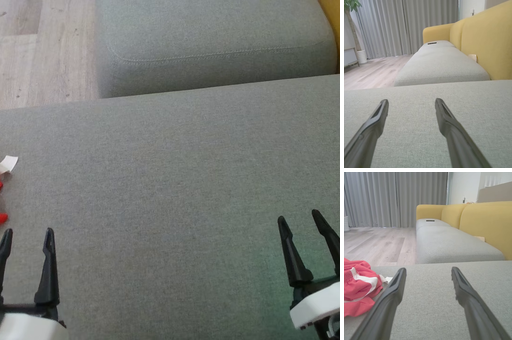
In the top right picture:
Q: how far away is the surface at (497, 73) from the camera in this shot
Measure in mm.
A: Depth: 655 mm.
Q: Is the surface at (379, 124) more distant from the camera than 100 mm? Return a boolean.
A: false
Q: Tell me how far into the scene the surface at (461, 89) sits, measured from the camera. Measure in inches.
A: Roughly 15.8 in from the viewpoint.
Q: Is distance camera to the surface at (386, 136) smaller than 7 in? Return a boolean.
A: false
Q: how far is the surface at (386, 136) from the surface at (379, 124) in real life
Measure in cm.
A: Straight line: 17.3 cm.
